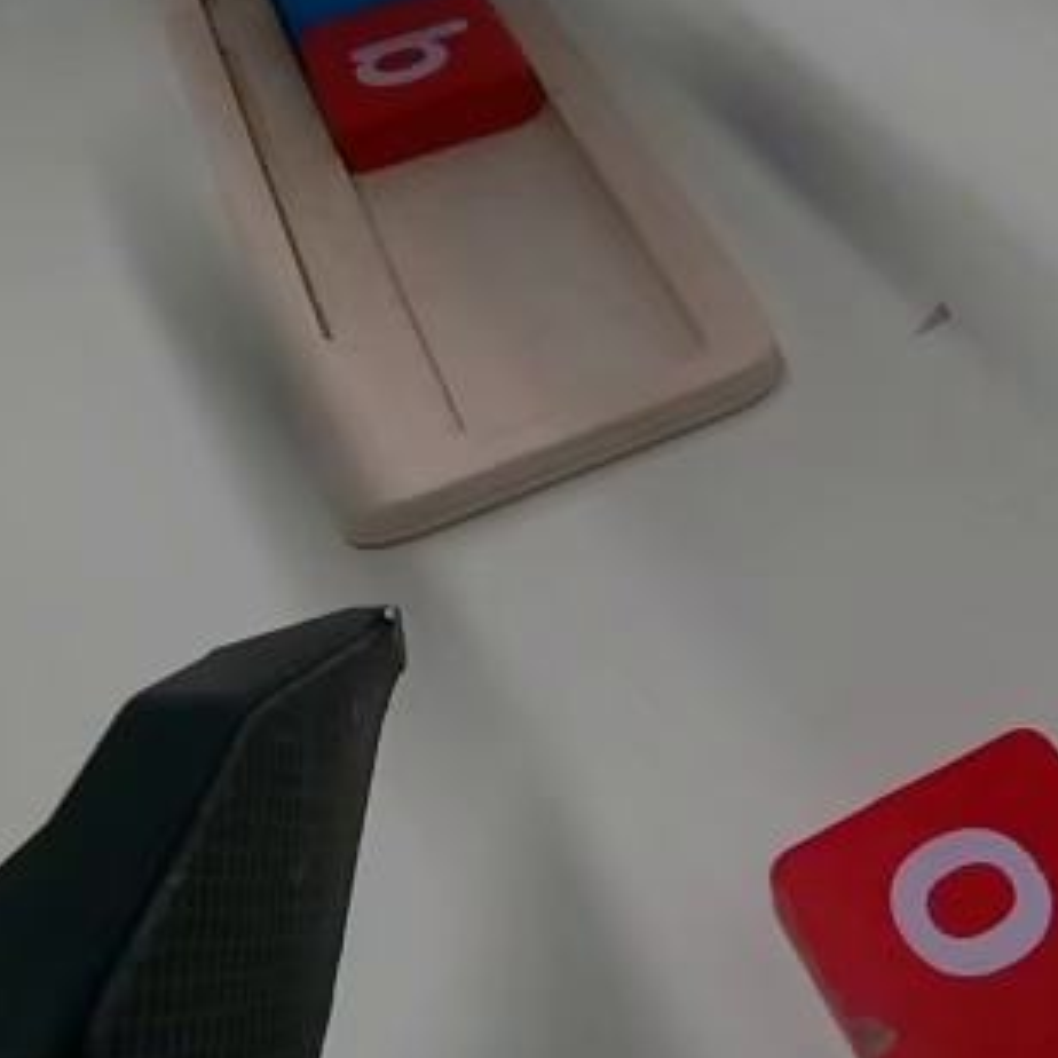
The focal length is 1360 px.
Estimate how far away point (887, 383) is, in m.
0.18
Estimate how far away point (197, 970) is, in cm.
6.5
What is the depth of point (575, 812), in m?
0.14
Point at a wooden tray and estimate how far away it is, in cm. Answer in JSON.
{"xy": [510, 307], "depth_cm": 18.0}
